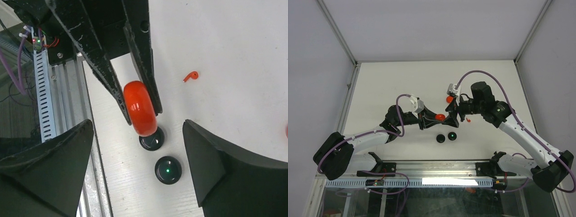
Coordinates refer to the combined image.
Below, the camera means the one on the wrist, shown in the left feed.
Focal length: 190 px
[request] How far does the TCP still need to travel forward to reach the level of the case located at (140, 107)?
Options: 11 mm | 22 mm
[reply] 11 mm
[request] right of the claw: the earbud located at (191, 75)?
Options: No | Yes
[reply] Yes
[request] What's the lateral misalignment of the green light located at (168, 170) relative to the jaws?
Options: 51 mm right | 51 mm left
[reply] 51 mm right
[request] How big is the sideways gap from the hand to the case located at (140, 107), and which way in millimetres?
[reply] 2 mm right
